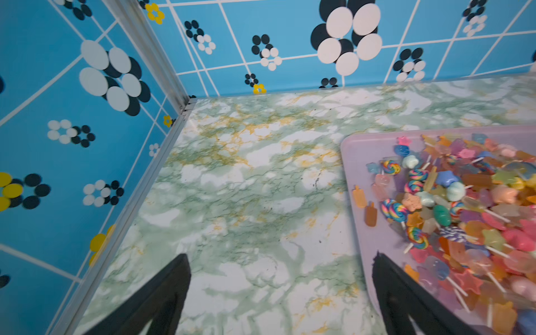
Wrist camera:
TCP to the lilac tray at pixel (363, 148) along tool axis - 26.2 centimeters
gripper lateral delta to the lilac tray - Right 16.4 centimeters
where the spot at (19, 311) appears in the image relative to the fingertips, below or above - Below
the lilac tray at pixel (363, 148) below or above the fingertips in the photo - Above
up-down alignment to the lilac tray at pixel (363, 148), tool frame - Down 5.8 centimeters
